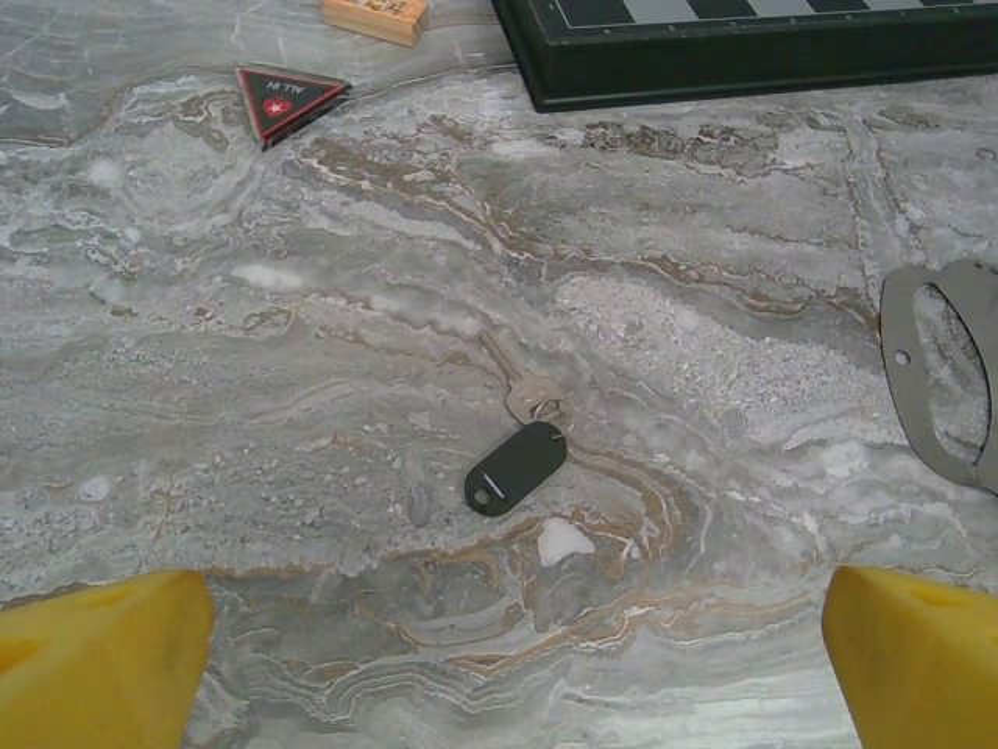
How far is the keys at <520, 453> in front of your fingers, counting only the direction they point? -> about 14.3 cm
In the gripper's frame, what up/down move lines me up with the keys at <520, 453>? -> down: 6.5 cm
